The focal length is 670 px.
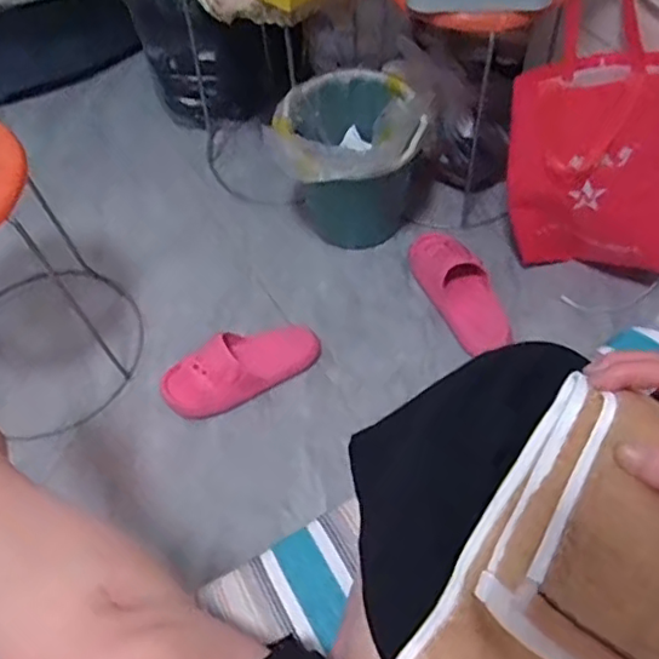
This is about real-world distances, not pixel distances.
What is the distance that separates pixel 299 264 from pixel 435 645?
1014mm

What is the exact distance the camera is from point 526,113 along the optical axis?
1.03 meters

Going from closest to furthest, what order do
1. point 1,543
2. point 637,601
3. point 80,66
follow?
point 637,601
point 1,543
point 80,66

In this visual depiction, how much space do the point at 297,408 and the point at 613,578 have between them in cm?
80.7

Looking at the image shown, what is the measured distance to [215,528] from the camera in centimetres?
102.7

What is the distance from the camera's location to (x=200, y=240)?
1.38 m

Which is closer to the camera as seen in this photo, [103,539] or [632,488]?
[632,488]

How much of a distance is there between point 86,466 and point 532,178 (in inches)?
33.99

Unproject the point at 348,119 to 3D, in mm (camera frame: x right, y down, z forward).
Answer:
(37, -418, 1340)

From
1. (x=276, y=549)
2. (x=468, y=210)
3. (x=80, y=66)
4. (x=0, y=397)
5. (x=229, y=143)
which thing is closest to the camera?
(x=276, y=549)

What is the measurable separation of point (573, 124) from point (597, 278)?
12.73 inches

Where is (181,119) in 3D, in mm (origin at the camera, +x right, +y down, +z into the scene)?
(-350, -496, 1590)

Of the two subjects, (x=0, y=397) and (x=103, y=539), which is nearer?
(x=103, y=539)

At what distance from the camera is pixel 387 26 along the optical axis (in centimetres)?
138.9

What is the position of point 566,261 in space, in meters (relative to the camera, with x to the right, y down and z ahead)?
(0.431, -0.125, 1.226)

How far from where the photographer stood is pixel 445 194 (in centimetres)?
138.5

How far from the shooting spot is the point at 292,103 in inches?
47.73

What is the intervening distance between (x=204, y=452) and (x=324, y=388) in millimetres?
226

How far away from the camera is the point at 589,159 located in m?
1.06

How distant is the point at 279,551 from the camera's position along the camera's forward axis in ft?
1.67

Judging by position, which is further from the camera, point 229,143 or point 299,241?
point 229,143

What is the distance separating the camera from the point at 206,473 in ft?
3.52

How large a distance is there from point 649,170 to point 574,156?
153 mm
